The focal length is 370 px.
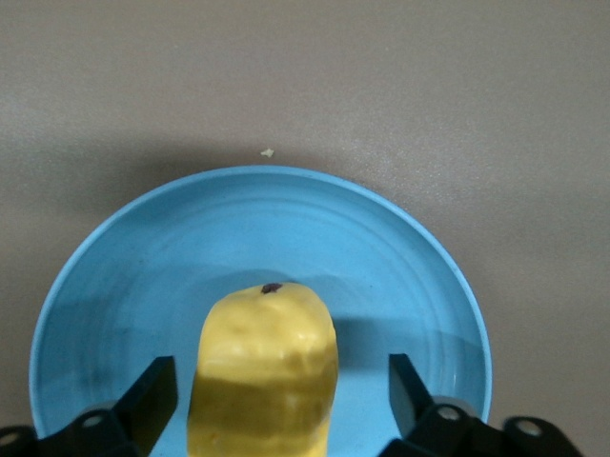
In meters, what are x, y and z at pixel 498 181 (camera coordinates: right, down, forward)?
(0.087, -0.022, 0.167)

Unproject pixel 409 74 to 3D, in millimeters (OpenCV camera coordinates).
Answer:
(44, -68, 160)

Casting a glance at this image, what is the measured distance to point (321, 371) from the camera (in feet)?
0.437

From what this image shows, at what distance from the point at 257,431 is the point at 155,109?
0.446ft

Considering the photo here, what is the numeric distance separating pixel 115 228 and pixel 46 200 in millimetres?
48

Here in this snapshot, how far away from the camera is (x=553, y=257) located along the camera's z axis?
173mm

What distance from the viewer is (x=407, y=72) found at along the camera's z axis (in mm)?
160

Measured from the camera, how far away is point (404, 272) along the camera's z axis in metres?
0.162

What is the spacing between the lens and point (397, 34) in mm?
157

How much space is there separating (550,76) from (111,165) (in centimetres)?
19.8

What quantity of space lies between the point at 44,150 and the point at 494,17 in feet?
0.670

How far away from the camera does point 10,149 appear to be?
0.527ft

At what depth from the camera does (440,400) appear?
0.388ft

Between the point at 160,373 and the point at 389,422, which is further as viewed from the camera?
the point at 389,422

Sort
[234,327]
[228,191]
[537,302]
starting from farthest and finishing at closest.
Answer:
1. [537,302]
2. [228,191]
3. [234,327]

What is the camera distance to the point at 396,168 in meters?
0.165

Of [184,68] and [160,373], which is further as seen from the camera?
[184,68]

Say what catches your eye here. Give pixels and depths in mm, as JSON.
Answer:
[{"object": "potato", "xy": [265, 371], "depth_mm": 126}, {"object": "tiny crumb", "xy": [268, 152], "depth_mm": 163}]
